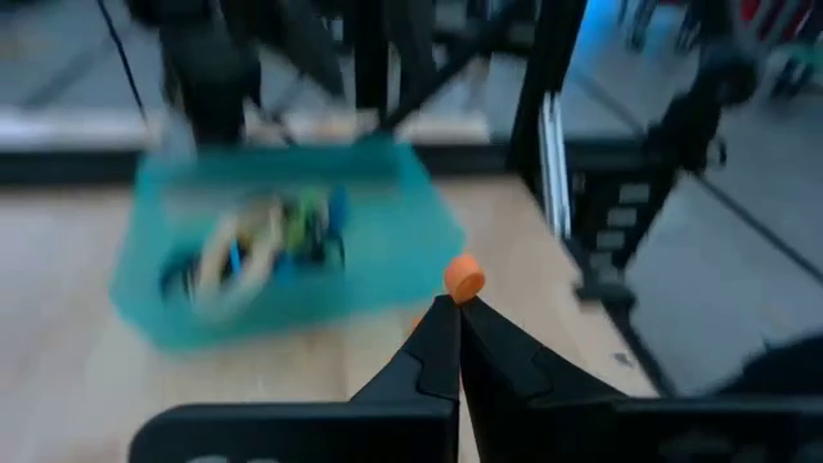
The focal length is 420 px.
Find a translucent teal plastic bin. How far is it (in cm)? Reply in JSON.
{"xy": [401, 232], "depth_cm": 43.4}
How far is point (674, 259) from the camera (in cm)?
169.5
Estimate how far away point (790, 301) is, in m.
1.56
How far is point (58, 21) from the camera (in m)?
3.34
